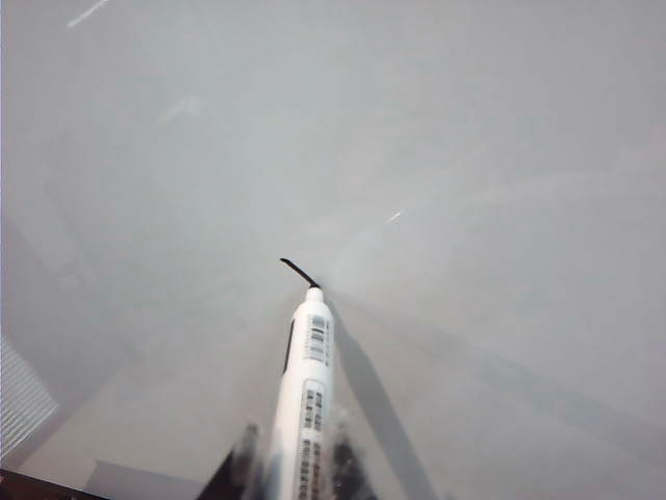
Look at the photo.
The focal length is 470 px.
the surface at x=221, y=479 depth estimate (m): 0.082
